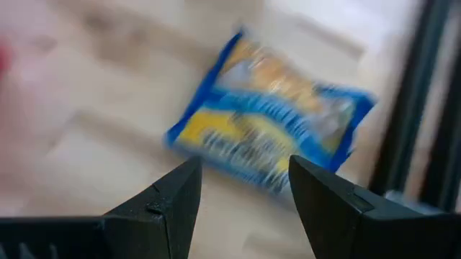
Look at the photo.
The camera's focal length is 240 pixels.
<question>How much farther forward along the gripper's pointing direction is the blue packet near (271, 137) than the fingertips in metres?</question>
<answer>0.081 m</answer>
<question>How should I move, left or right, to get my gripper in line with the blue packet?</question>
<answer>right</answer>
